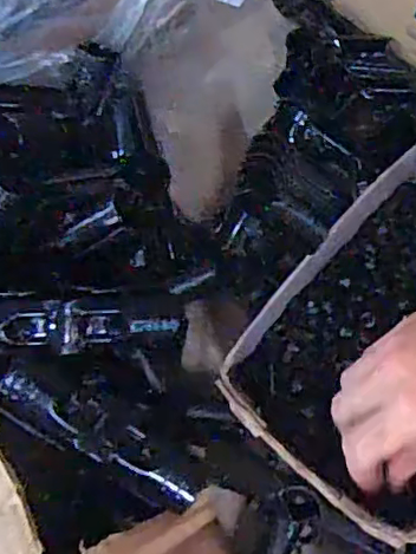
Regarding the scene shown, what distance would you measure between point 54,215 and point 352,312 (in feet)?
0.692

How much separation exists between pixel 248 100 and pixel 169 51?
8.0cm

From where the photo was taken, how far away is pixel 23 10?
444 mm

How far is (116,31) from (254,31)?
12.9 cm

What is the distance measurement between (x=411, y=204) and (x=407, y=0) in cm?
14.7

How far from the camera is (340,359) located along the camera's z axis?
0.450 meters

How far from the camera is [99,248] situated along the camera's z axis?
1.569 ft

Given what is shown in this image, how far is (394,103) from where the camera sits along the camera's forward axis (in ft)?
1.634

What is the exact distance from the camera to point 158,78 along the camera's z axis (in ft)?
1.849

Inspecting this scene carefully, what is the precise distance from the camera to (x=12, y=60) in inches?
19.34

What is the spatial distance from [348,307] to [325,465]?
99 mm

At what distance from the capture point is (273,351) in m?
0.454

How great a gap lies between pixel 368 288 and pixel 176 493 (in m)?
0.174

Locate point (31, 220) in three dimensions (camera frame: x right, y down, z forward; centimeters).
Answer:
(-11.6, -4.0, 46.9)

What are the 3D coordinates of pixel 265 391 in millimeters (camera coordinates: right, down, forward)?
(38, 71, 447)

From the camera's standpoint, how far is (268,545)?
469 millimetres

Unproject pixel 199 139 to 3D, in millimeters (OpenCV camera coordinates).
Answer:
(-8, -115, 562)

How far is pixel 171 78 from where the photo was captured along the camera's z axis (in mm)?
565
